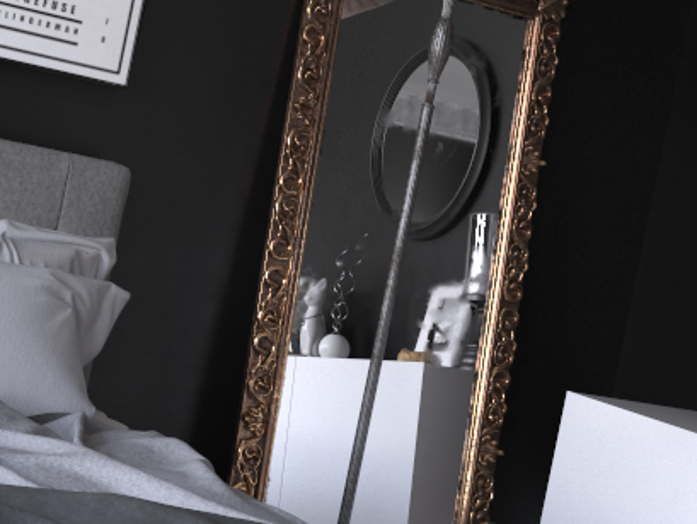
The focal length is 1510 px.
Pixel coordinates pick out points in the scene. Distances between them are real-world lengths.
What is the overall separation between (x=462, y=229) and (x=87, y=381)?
1395 millimetres

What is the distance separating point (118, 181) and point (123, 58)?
14.8 inches

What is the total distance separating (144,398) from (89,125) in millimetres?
872

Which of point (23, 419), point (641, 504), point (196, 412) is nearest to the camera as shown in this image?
point (23, 419)

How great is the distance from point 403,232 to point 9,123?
1189mm

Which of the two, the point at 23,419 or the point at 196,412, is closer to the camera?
the point at 23,419

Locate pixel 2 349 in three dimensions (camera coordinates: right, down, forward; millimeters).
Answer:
(-837, 212, 3613)

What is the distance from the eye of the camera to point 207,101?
4668mm

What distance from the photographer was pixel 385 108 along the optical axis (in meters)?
4.91

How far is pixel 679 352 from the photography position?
539 centimetres

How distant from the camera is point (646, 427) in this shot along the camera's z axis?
4525mm

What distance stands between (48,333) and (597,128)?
244 centimetres

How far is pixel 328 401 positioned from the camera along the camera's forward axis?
4.85 meters

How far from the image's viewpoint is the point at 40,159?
14.0 ft

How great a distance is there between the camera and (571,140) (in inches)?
212

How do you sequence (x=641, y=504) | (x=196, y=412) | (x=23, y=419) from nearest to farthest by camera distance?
1. (x=23, y=419)
2. (x=641, y=504)
3. (x=196, y=412)

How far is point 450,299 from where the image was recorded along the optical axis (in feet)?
16.7

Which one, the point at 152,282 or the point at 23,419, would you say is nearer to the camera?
the point at 23,419

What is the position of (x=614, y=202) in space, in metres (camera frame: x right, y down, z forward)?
(0.94, -0.22, 5.53)

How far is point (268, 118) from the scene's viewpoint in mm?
4784

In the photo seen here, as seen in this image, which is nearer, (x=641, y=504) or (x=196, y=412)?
(x=641, y=504)

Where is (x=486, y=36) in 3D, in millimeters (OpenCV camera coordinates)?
(458, -754, 5108)

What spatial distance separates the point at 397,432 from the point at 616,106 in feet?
4.72
